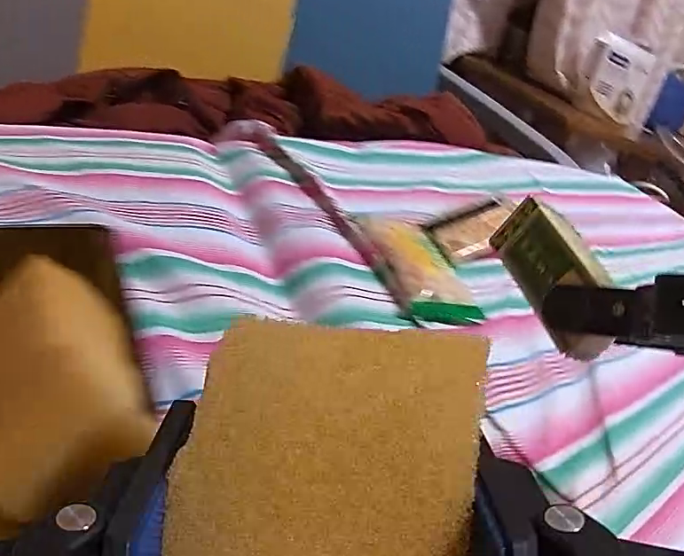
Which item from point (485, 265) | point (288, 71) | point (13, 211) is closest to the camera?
point (13, 211)

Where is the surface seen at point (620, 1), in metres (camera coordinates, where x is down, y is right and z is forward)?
(-0.792, 0.816, 1.285)

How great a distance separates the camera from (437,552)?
81 mm

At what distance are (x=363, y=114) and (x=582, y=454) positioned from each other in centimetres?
56.4

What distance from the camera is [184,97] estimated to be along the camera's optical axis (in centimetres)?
66.1

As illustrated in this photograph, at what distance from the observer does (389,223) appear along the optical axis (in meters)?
0.395

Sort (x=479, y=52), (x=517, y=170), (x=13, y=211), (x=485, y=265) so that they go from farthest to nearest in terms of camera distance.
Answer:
(x=479, y=52) → (x=517, y=170) → (x=485, y=265) → (x=13, y=211)

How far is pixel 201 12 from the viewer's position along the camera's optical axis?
2.786ft

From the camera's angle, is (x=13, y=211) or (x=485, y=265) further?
(x=485, y=265)

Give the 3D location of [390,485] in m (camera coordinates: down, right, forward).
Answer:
(0.035, 0.008, 0.087)

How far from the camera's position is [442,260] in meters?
0.380

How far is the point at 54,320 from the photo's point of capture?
0.157 m

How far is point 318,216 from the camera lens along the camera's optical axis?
0.404 m

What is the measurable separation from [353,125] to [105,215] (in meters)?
0.474

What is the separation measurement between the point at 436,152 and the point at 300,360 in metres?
0.519

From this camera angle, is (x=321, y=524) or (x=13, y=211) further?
(x=13, y=211)

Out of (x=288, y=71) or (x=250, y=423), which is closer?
(x=250, y=423)

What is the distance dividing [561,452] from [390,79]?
0.947m

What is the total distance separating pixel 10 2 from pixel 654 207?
3.680 feet

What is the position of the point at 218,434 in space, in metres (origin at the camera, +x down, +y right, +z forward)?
(0.028, -0.022, 0.092)

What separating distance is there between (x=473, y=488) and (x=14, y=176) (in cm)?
35.9

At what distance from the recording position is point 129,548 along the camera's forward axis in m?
0.069

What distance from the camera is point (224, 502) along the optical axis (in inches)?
3.31
